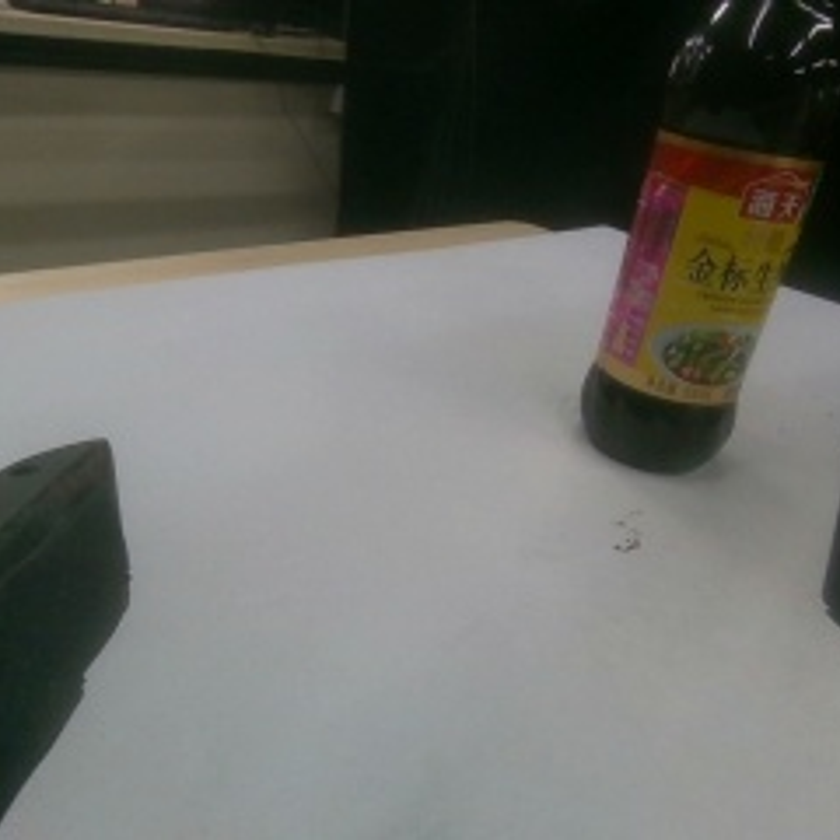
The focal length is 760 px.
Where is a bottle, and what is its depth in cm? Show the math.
Position in the image: (757, 75)
Endpoints: (639, 208), (791, 250)
Apparent size = √((791 - 639)² + (250 - 208)²) = 158 px
Real size ≈ 5.7 cm
Depth = focal length × real size / apparent size = 760 × 5.7 / 158 = 27.4 cm
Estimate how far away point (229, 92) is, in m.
1.648
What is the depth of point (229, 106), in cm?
166.2
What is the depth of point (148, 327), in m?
0.388
